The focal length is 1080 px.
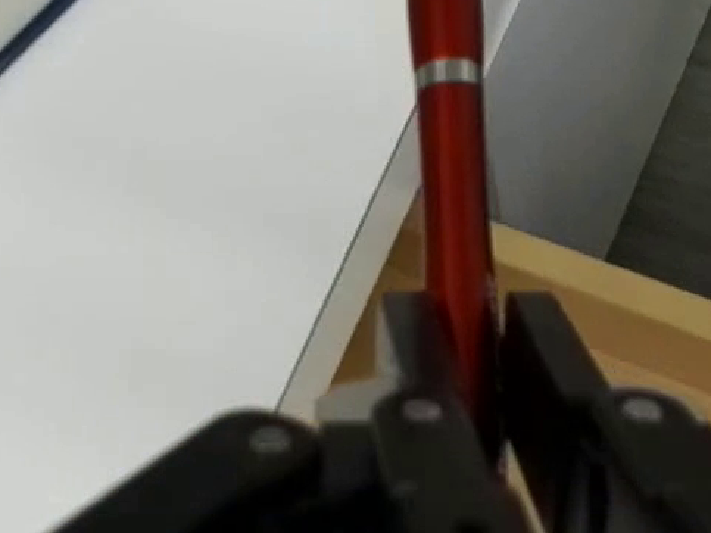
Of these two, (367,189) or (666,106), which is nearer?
(367,189)

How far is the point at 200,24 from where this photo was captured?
12.65 inches

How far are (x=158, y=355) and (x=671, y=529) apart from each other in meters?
0.21

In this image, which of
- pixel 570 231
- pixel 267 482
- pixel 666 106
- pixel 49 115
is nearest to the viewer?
pixel 267 482

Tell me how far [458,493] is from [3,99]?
26.4 centimetres

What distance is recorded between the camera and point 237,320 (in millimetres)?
295

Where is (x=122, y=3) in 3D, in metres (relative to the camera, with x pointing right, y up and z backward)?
(-0.072, 0.081, -0.328)

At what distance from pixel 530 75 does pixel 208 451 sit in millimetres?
324

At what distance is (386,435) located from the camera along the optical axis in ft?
0.41

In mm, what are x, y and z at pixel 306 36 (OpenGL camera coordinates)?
(-15, 67, -313)

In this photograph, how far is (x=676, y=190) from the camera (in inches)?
44.57

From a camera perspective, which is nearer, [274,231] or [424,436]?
[424,436]

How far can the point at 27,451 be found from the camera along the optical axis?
29.6 cm

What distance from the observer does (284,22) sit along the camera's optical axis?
316mm

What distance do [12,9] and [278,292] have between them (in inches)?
4.80

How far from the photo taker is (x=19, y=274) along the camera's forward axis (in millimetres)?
312

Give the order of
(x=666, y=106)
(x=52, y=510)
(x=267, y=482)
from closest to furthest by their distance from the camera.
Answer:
(x=267, y=482), (x=52, y=510), (x=666, y=106)

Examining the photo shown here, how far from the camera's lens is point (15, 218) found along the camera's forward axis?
1.038 feet

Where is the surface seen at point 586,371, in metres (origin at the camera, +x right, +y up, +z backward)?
(0.030, -0.014, -0.144)

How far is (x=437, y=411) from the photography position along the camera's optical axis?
0.423 feet

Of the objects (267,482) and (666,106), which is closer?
(267,482)

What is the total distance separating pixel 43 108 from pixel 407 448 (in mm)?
238

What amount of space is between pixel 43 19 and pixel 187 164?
70 millimetres
